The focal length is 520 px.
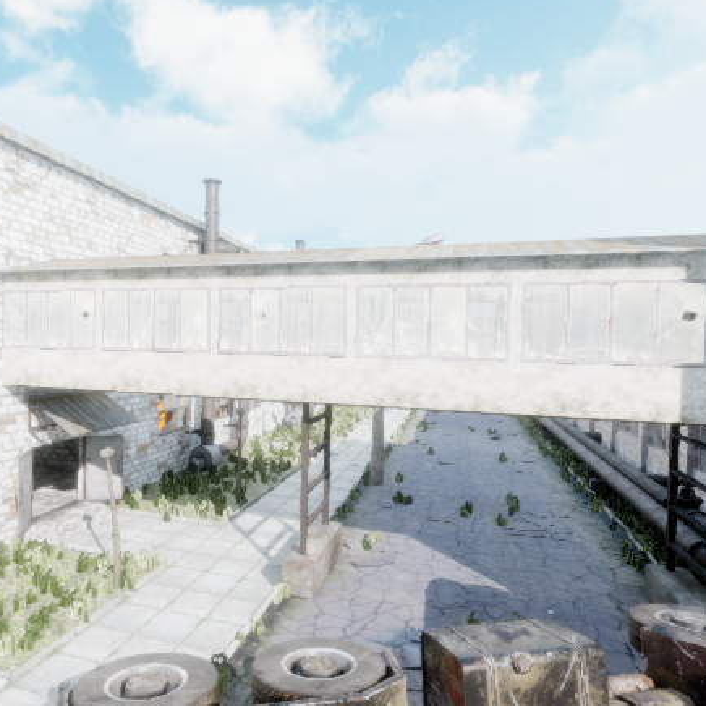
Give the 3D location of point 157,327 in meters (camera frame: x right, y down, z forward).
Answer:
(-8.03, -1.01, 20.27)

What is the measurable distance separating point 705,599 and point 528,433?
27039 mm

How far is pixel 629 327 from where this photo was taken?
27.6m

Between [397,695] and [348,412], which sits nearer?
[397,695]

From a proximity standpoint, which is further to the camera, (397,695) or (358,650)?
(358,650)

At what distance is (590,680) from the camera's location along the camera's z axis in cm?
483

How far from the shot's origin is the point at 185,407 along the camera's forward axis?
902 inches

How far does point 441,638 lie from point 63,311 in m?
20.3

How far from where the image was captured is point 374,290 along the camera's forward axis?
1450cm

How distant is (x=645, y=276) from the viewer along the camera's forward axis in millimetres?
10065

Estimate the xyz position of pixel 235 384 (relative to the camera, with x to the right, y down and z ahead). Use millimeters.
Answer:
(-2730, 729, 11563)

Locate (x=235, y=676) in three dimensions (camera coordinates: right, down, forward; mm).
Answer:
(-2064, 5588, 8717)

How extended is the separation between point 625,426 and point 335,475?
49.1 ft

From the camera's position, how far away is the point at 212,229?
22.4m

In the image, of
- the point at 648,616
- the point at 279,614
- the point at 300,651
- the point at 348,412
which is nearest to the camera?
the point at 300,651

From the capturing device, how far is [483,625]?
17.5ft

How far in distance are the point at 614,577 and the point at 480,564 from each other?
3256 millimetres

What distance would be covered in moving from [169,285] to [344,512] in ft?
31.7

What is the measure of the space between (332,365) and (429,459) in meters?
17.8

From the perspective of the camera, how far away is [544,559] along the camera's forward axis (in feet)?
49.3

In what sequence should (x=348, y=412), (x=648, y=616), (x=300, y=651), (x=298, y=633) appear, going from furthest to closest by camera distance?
1. (x=348, y=412)
2. (x=298, y=633)
3. (x=648, y=616)
4. (x=300, y=651)

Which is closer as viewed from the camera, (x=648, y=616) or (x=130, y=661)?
(x=130, y=661)

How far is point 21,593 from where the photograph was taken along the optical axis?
1007cm
